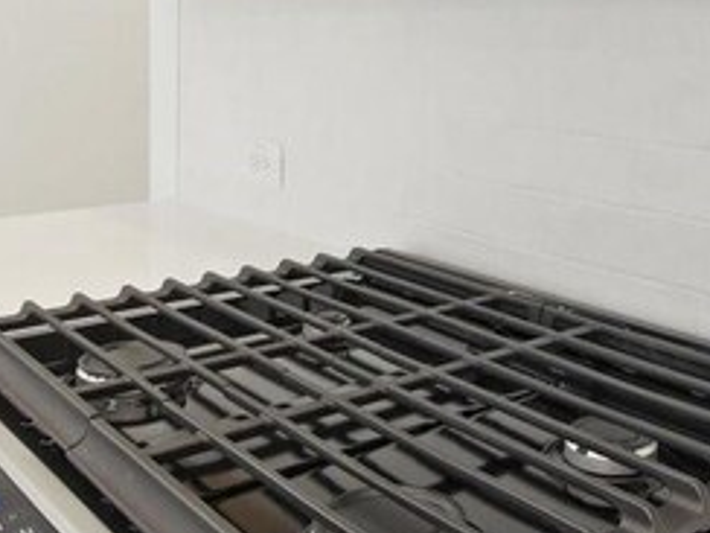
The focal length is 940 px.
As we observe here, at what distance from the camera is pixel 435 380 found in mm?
803

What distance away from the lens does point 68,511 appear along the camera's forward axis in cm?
67

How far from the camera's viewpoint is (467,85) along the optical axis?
115cm

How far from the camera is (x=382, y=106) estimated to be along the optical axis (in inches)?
51.0

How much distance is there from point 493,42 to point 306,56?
0.41m

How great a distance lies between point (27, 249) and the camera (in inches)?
57.5

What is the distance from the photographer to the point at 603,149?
38.7 inches

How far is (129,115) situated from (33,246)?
1.77 m

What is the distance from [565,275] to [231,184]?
0.77 meters

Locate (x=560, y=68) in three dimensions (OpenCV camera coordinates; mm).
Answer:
(231, -223, 1022)

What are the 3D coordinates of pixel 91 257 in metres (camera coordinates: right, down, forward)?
(-0.36, -0.02, 1.40)

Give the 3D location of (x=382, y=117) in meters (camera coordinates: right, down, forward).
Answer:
(0.04, -0.21, 1.30)

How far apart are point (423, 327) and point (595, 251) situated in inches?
8.3

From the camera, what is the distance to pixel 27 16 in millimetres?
2899

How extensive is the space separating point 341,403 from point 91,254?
777mm

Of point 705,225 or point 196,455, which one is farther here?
point 705,225

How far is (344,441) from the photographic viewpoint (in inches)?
29.8

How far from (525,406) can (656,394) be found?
108mm

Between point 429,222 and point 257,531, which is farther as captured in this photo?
point 429,222

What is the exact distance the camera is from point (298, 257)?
1.40 metres

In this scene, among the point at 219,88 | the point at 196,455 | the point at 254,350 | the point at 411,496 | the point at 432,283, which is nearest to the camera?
the point at 411,496

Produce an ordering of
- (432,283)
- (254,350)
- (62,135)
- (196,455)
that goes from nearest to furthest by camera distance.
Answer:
(196,455), (254,350), (432,283), (62,135)

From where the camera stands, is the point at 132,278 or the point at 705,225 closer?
the point at 705,225
